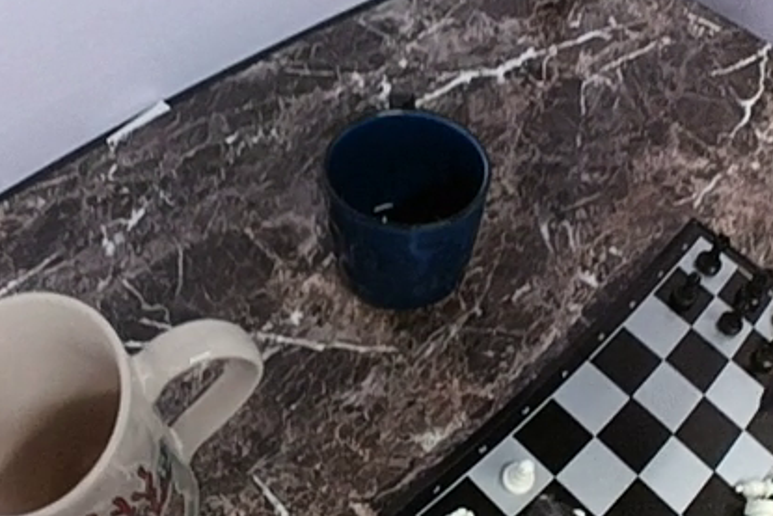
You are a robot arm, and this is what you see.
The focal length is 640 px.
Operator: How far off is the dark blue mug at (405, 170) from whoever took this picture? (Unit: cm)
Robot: 38.5 centimeters
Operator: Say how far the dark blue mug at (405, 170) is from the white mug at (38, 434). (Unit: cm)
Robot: 25.3 centimeters
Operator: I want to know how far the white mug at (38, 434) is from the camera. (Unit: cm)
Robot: 26.6 centimeters
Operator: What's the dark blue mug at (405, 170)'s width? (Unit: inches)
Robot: 3.1 inches
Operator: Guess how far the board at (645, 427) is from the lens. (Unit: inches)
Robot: 11.7 inches
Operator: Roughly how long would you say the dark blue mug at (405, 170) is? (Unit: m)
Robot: 0.114 meters
